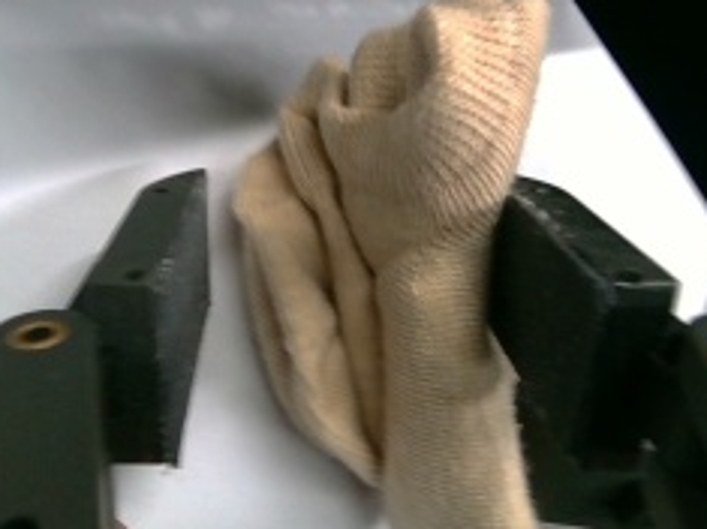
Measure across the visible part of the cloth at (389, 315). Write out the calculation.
Actual span: about 7.2 cm
Opposite edges: (388, 518), (391, 28)
Apparent span = sqrt((391 - 388)^2 + (518 - 28)^2) = 490 px
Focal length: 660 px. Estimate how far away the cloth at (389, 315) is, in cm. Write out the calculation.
Distance = focal length * actual span / apparent span = 660 * 7.2 / 490 = 9.7 cm
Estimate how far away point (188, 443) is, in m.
0.096
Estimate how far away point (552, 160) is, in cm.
24.6
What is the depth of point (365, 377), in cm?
9.5
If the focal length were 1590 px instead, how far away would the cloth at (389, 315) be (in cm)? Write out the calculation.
Distance = focal length * actual span / apparent span = 1590 * 7.2 / 490 = 23.4 cm
